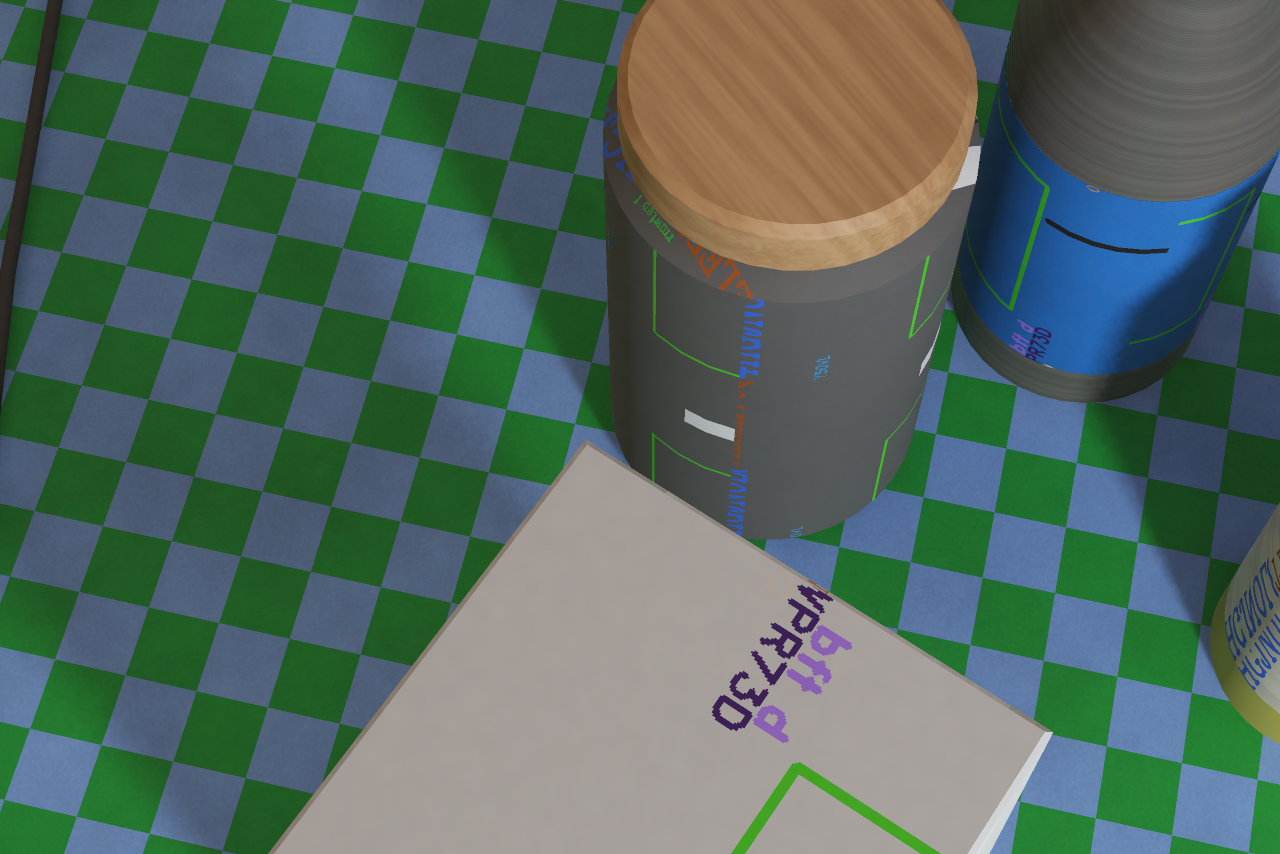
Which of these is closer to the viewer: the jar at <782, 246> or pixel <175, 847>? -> The jar at <782, 246>.
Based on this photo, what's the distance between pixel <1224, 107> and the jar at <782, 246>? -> Approx. 9.6 centimeters.
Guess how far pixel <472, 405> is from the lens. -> Approx. 53.9 centimeters.
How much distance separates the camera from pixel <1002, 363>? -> Approx. 53.7 centimeters.
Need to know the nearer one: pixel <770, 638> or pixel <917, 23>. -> Pixel <770, 638>.
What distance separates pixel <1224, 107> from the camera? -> Approx. 43.6 centimeters.
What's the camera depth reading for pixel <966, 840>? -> Approx. 26.9 centimeters.
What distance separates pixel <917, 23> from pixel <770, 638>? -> Approx. 17.4 centimeters.
